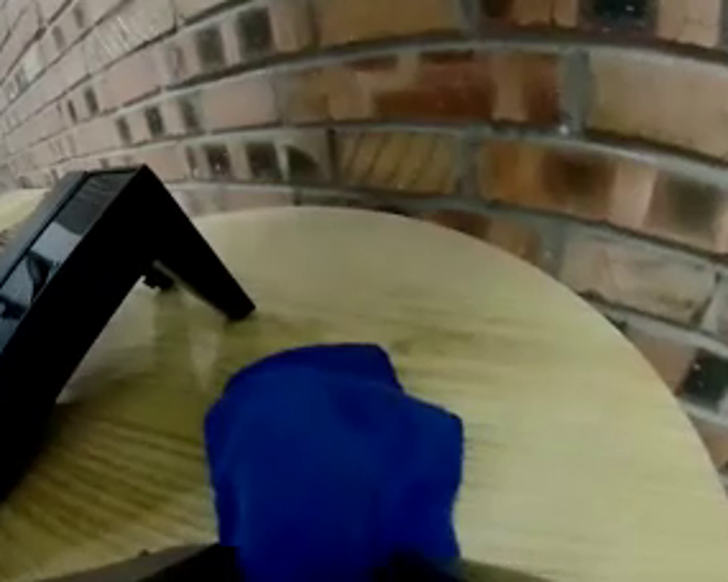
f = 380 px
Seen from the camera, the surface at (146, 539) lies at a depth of 10.7 centimetres.
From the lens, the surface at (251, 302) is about 22.7 centimetres away.
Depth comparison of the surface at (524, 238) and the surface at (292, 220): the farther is the surface at (292, 220).
